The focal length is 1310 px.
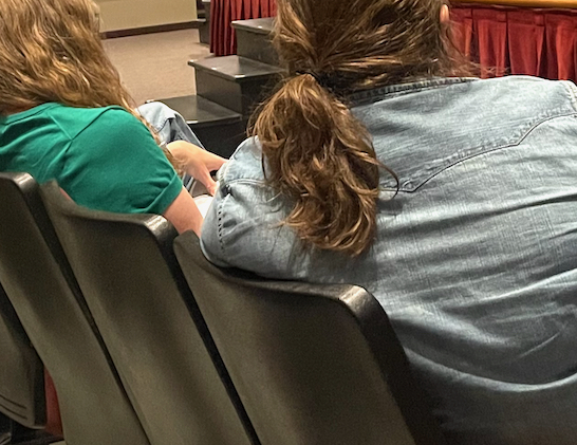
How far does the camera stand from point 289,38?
1284 mm

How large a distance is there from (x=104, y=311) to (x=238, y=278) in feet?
1.60

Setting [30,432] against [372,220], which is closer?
[372,220]

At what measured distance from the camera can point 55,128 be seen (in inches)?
83.8

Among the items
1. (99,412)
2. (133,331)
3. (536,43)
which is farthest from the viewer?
(536,43)

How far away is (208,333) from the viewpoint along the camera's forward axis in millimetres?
1427

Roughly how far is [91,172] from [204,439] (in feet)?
2.14

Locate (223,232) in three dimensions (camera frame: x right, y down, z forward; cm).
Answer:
(-6, 1, 130)

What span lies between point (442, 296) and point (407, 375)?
12cm

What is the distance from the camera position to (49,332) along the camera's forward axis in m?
1.99

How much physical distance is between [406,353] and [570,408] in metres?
0.16

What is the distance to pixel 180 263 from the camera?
1363mm

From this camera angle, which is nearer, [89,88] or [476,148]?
[476,148]

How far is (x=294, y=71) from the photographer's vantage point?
4.29 ft

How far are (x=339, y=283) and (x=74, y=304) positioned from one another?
2.33 feet

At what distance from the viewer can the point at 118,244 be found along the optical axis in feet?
4.89

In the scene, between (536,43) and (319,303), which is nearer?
(319,303)

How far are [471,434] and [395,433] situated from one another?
0.44ft

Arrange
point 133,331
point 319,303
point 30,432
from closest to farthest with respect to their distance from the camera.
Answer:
point 319,303 → point 133,331 → point 30,432

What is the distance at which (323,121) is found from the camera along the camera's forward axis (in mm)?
1215

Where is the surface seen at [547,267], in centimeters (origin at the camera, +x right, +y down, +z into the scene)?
(23, 4, 117)

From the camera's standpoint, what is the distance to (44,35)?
7.27 ft

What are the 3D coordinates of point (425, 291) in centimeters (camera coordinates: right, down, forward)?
(12, 6, 120)
